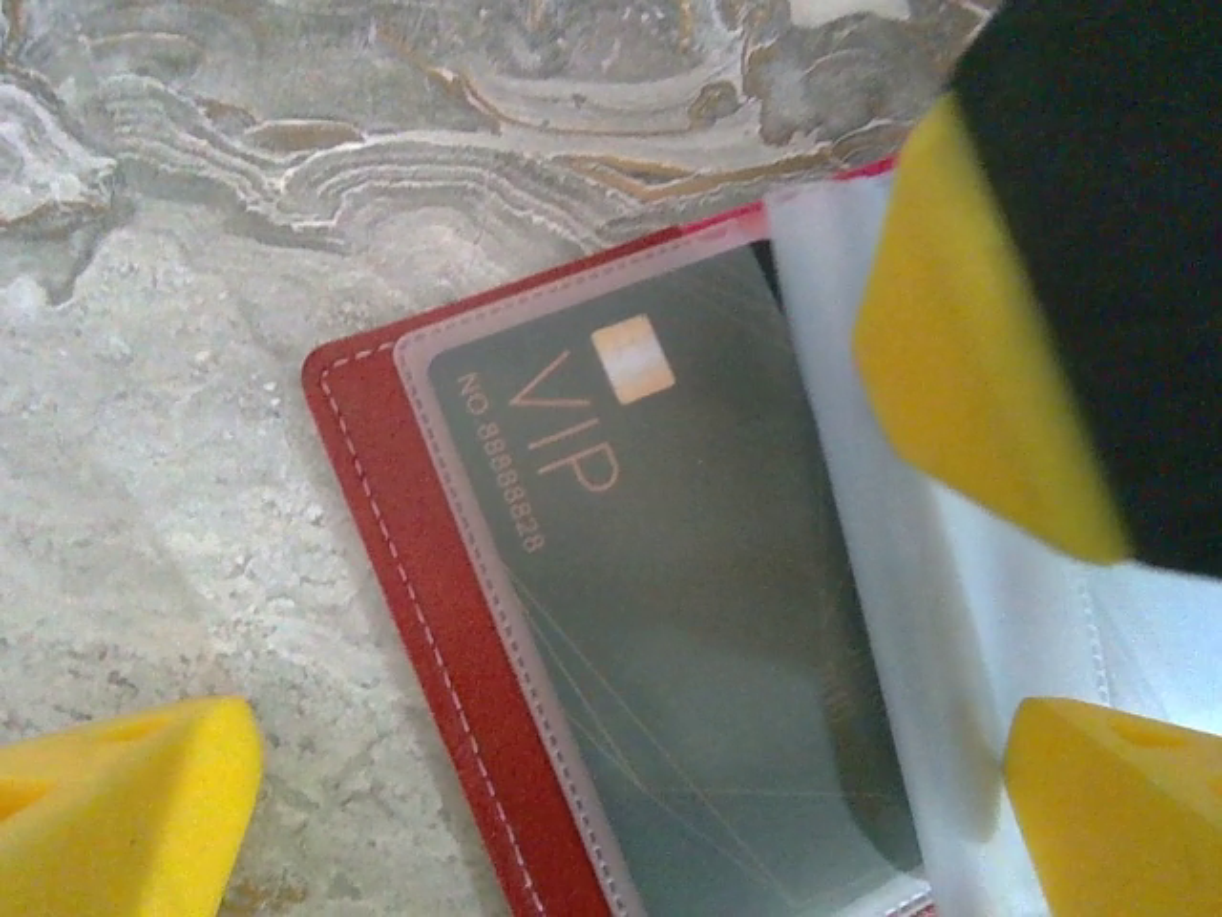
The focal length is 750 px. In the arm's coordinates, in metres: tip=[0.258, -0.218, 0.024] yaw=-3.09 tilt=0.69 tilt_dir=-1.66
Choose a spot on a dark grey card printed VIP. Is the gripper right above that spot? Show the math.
Dark grey card printed VIP: at (669, 574)
Where the gripper would land: (626, 736)
Offset right in the image ≈ 0.006 m
Offset up in the image ≈ 0.021 m
Image right, in the arm's axes = (cos(yaw), sin(yaw)) = (cos(-3.09), sin(-3.09)) = (-0.999, -0.052)
Image up, in the arm's axes = (-sin(yaw), cos(yaw)) = (0.052, -0.999)
Move = offset right * image right + offset up * image up = 0.006 * (-0.999, -0.052) + 0.021 * (0.052, -0.999) = (-0.005, -0.021) m
New position = tip + move = (0.258, -0.218) + (-0.005, -0.021) = (0.253, -0.239) m
Length of the move = sqrt((-0.005)^2 + (-0.021)^2) = 0.022 m
Lined up (within 0.02 m)? 0.022 >= 0.02, so no
